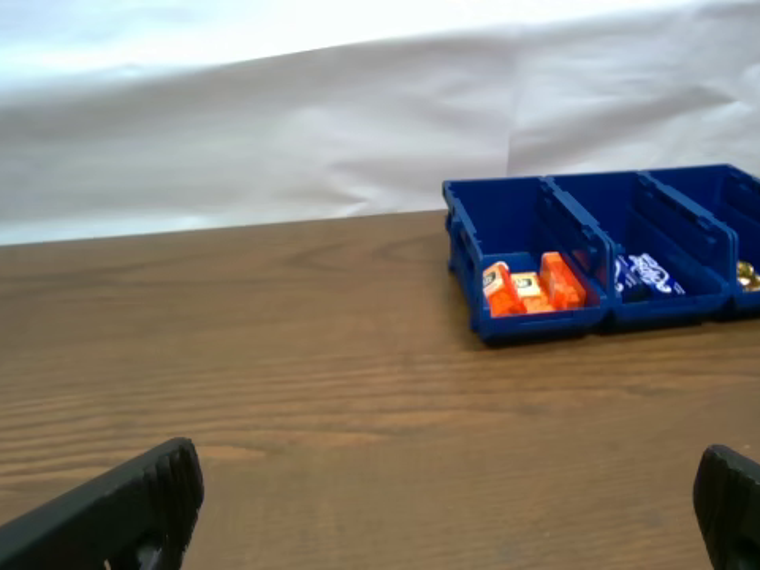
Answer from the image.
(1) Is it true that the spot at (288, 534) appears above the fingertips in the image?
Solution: nope
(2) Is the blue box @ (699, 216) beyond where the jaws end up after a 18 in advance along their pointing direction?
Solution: nope
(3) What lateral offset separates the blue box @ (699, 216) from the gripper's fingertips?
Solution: right 7 in
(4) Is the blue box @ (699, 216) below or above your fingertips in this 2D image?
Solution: above
